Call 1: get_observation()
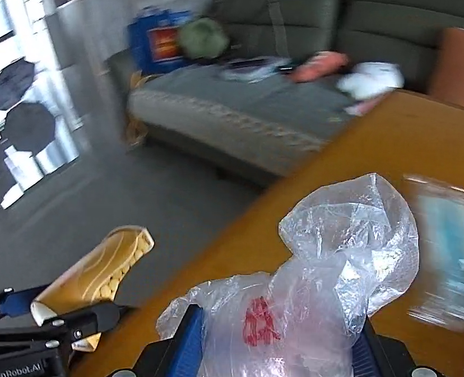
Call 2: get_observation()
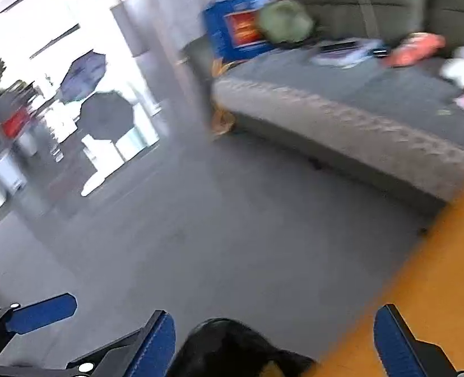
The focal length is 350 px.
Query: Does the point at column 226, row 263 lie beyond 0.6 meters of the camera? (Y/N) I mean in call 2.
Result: Y
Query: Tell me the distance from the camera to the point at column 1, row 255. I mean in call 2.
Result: Approximately 2.15 meters.
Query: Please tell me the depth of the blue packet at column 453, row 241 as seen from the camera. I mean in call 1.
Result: 0.26 meters or so.
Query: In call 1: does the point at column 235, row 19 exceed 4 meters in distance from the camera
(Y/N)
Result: N
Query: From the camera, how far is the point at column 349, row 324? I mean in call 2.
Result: Depth: 0.90 meters.
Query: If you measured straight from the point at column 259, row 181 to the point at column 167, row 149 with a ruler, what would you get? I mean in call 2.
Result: About 0.84 meters, straight-line.
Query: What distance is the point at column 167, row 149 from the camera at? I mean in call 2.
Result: I'd estimate 2.17 meters.
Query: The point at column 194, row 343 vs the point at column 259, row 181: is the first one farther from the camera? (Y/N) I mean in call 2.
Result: N
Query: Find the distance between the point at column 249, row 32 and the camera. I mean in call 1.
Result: About 1.58 meters from the camera.
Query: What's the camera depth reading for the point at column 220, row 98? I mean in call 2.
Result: The camera is 1.58 meters from the point at column 220, row 98.
